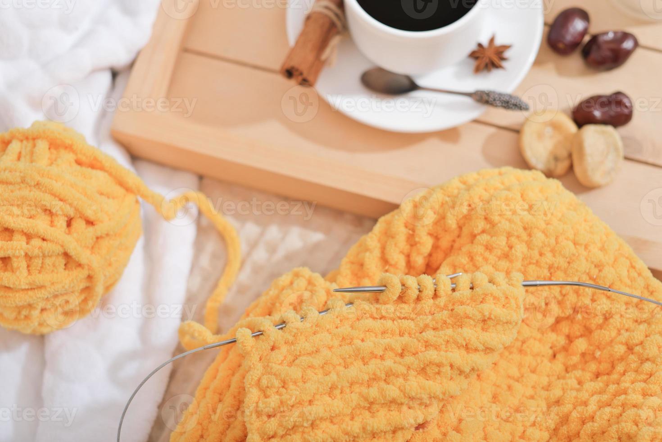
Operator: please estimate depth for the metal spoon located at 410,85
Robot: approx. 49.2 centimeters
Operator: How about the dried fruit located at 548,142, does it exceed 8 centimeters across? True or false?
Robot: false
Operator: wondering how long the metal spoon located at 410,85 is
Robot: approx. 12.5 centimeters
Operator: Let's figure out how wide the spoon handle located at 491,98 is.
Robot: approx. 1.0 centimeters
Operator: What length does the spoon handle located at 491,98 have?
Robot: approx. 7.8 centimeters
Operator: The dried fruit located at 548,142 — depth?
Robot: approx. 50.7 centimeters
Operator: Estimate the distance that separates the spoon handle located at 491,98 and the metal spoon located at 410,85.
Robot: approx. 5.9 centimeters
